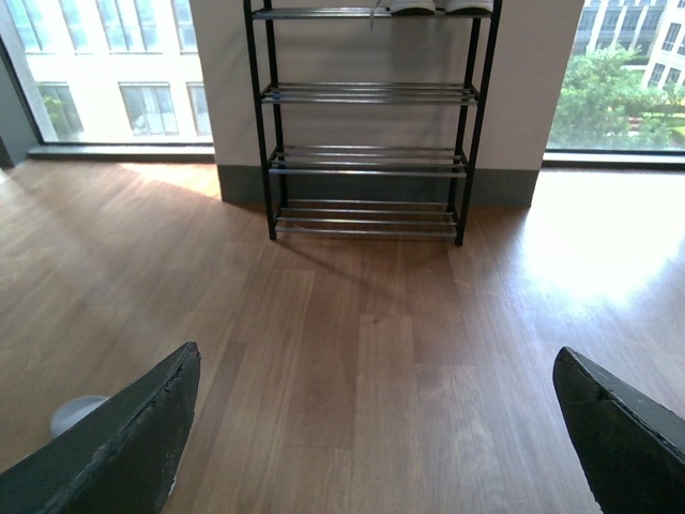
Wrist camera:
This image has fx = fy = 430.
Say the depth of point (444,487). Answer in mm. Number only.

583

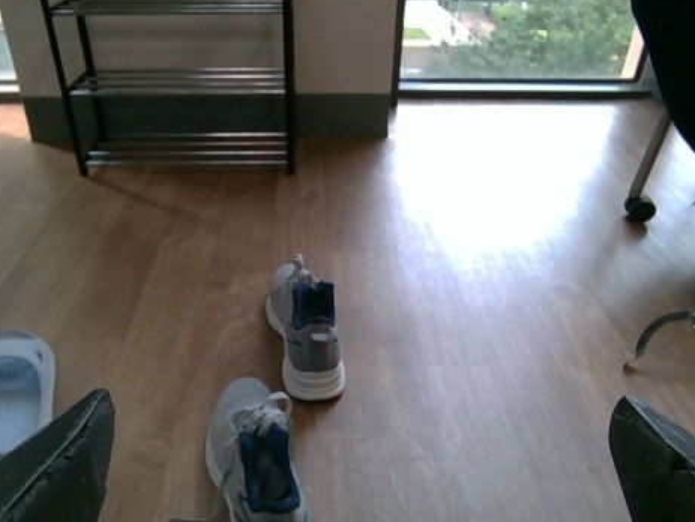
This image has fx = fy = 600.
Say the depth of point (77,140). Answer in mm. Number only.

1399

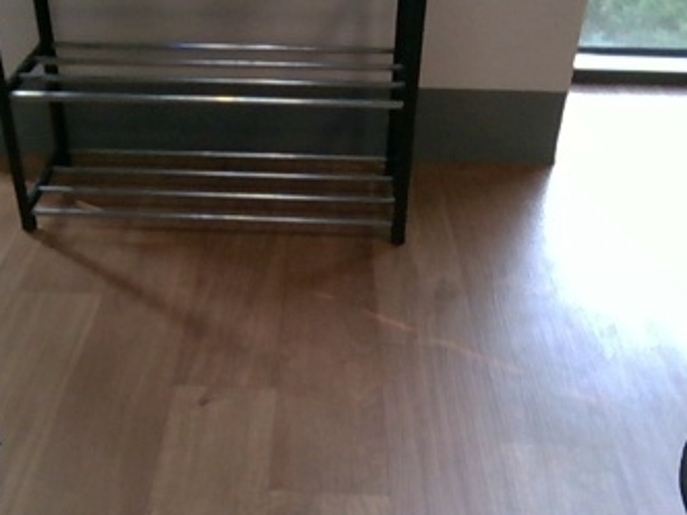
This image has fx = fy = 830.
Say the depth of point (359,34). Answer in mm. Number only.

1176

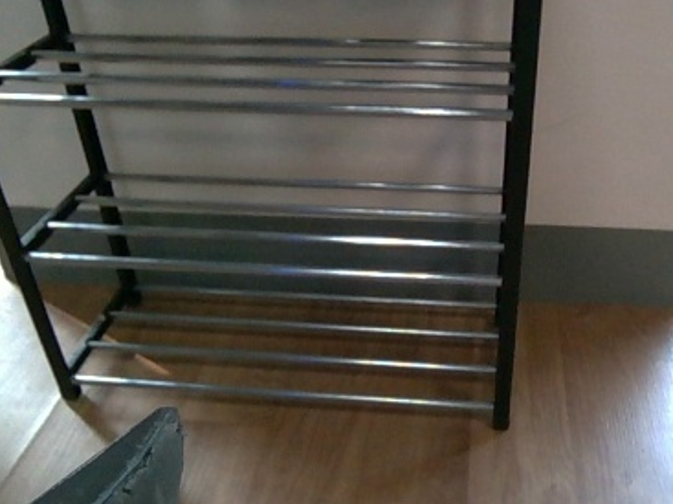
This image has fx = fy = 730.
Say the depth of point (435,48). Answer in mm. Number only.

802

